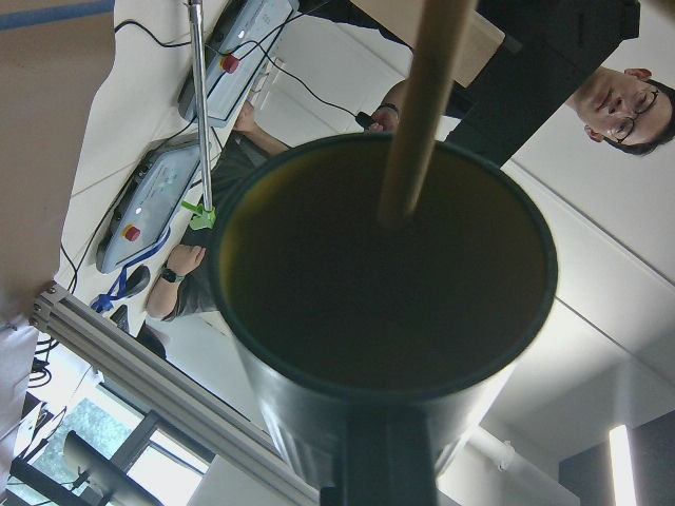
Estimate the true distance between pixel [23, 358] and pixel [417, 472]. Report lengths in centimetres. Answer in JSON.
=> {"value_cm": 76.9}
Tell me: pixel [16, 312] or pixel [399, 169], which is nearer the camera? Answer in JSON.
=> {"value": "pixel [399, 169]"}
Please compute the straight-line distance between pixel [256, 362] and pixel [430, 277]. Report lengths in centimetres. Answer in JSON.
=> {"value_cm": 8.0}
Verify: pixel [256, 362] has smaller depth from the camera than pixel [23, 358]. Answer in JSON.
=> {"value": true}
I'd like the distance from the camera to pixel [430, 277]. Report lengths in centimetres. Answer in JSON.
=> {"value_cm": 16.1}
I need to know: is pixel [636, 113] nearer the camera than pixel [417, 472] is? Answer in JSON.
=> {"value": false}
